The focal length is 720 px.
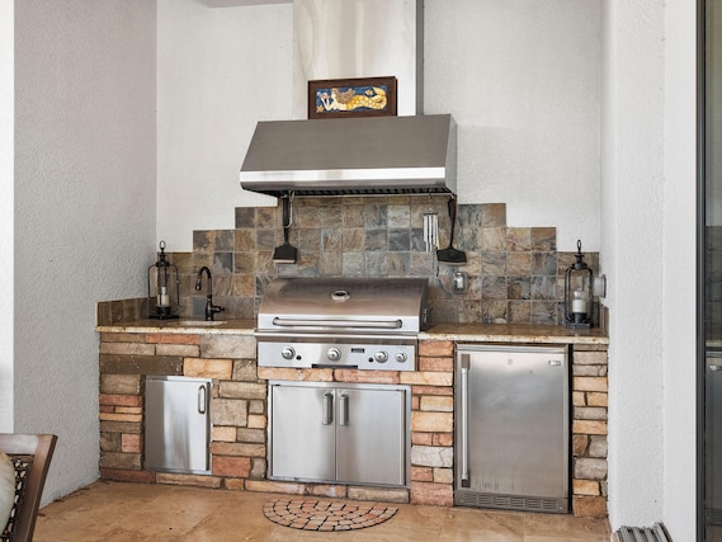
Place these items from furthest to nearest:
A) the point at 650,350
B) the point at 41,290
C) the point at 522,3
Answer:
the point at 522,3 → the point at 41,290 → the point at 650,350

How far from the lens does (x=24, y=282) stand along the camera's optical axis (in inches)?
131

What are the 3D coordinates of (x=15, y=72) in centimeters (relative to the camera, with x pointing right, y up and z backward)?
(-156, 89, -325)

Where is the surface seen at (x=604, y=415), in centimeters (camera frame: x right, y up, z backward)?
(112, -66, -331)

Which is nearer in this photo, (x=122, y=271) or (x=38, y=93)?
(x=38, y=93)

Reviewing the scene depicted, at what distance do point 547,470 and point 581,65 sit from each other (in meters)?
2.17

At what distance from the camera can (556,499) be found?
3.38m

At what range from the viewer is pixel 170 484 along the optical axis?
383cm

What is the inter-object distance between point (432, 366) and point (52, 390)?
185 centimetres

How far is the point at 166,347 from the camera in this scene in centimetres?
381

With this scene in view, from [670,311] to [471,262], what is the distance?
1.43 m

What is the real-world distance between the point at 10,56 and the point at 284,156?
1340 millimetres

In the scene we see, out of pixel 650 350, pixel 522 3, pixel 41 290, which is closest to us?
pixel 650 350

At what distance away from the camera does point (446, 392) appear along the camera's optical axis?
11.4 ft

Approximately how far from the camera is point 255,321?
13.8 ft

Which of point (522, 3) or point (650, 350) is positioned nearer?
point (650, 350)

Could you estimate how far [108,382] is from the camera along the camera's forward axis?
3.89 meters

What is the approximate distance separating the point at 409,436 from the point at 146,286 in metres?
1.89

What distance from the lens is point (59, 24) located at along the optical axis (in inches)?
140

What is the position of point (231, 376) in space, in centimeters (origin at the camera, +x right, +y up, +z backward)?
(-67, -55, -374)

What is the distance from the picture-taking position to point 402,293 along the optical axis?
373 centimetres

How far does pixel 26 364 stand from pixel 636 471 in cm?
273
